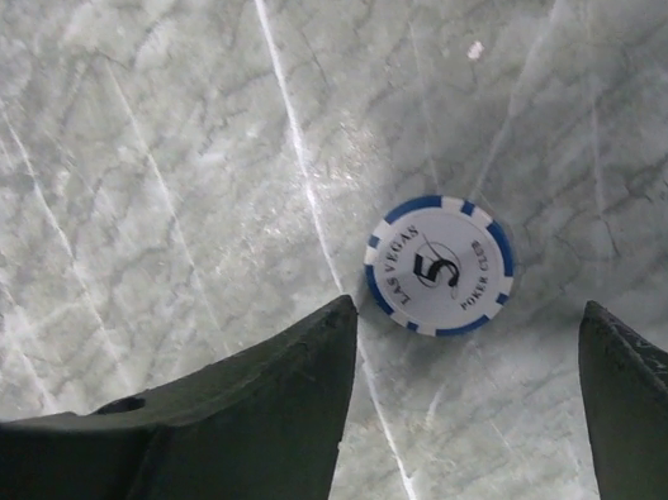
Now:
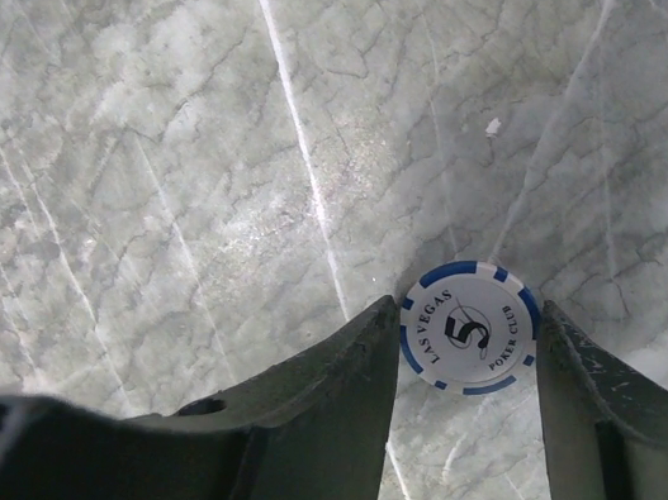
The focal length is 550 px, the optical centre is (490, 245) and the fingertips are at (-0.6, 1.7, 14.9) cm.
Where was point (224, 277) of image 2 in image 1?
[201, 211]
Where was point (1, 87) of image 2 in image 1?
out of view
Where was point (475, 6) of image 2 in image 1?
out of view
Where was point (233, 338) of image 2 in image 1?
[212, 276]
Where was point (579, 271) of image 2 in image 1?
[566, 207]
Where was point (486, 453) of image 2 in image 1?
[470, 398]
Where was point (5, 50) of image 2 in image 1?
out of view
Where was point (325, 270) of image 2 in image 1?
[303, 204]
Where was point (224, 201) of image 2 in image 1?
[199, 132]
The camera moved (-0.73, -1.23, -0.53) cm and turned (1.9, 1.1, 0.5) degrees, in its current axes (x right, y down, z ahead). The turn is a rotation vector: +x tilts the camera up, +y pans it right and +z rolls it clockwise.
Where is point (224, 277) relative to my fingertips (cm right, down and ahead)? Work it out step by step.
Match in image 1: (201, 211)
Lens distortion: small
Without the rotation = (201, 211) rotated by (-1.9, -1.1, -0.5) degrees = (188, 232)
Parallax in y = 232 - 277 = -45 px
Pixels from centre = 232 - 245 = -13 px
Depth = (focal length * move down - pixels from centre * move ahead) / parallax = (550 * (-1.23) - (-13) * (-0.53)) / (-45) = (-676.5 - 6.89) / (-45) = -683.39 / (-45) = 15.2 cm
Right of the camera = (x - centre x) * depth / focal length = (224 - 490) * 15.2 / 550 = -7.4 cm
Down from the camera = (y - centre y) * depth / focal length = (277 - 245) * 15.2 / 550 = 0.9 cm
From the fingertips = (right, down, depth) - fingertips = (-7.4, 0.9, 15.2) - (-0.6, 1.7, 14.9) = (-6.8, -0.8, 0.3) cm
Between the fingers? no
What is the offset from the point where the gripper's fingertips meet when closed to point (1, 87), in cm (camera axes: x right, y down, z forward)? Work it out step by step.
Match in image 1: out of view, so can't triangulate
Depth ≈ 13.7 cm
Right of the camera ≈ -12.4 cm
Down from the camera ≈ -4.0 cm
From the fingertips = (right, down, depth) - fingertips = (-12.4, -4.0, 13.7) - (-0.6, 1.7, 14.9) = (-11.8, -5.7, -1.2) cm
Between the fingers? no
